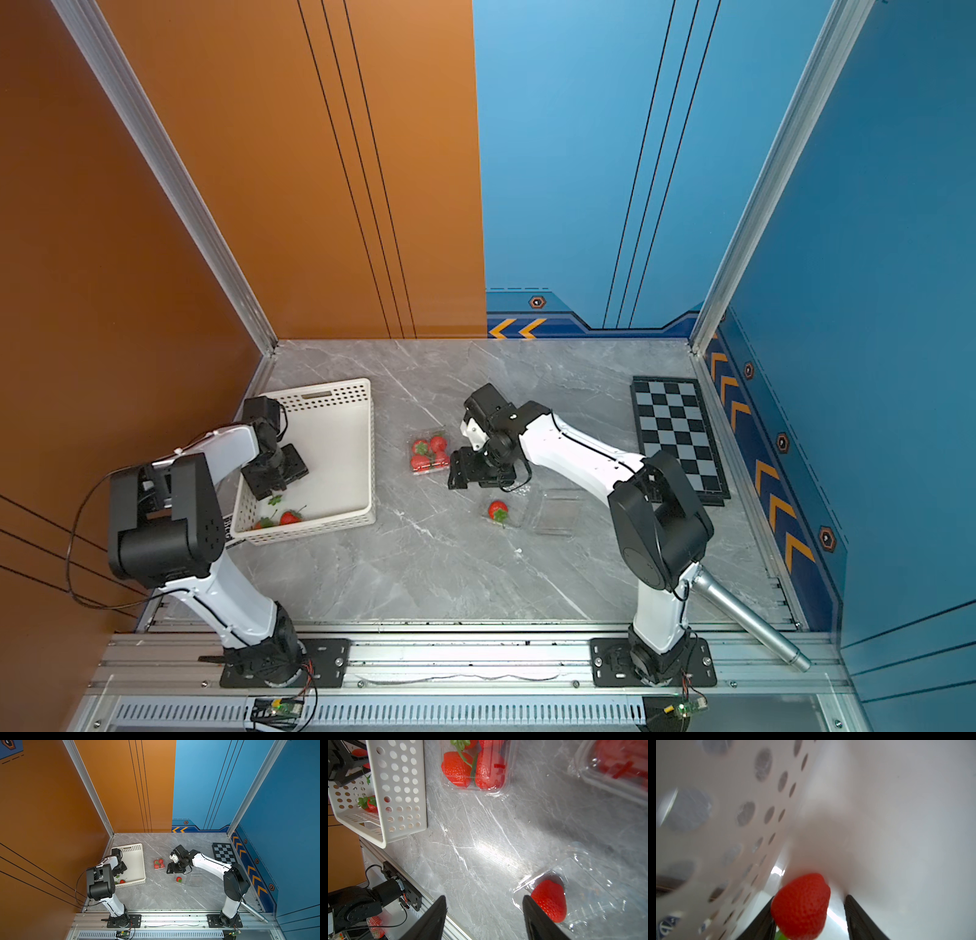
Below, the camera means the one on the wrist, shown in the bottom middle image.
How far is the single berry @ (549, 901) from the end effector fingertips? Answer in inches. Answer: 3.2
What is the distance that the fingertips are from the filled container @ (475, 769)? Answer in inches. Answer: 5.0
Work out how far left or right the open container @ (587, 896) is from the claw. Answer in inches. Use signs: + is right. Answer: 4.8
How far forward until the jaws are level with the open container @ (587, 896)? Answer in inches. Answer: 1.2
